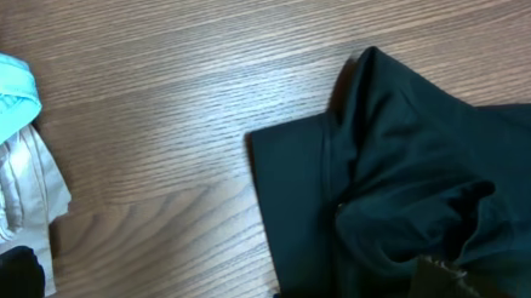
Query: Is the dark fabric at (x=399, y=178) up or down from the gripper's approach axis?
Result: down
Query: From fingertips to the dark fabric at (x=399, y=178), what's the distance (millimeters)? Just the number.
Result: 284
